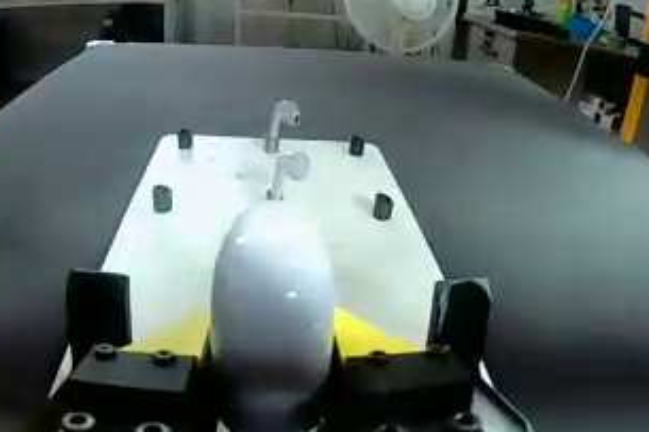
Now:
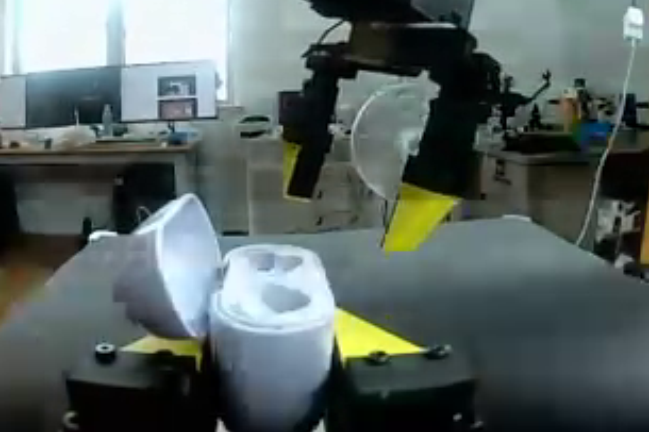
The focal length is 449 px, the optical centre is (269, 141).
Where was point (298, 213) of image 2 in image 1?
[285, 61]
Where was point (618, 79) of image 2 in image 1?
out of view
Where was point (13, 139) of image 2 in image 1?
out of view
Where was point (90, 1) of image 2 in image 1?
out of view
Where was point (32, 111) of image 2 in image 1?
out of view
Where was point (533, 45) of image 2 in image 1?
out of view
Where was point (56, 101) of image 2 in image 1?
out of view
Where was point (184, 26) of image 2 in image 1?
out of view
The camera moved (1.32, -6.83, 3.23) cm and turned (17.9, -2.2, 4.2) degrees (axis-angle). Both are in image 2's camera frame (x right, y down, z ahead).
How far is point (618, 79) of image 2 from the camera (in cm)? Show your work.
Match in image 1: out of view, so can't triangulate
Depth ≈ 251.2 cm
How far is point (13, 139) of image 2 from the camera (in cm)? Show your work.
Match in image 1: out of view, so can't triangulate
Depth ≈ 236.9 cm
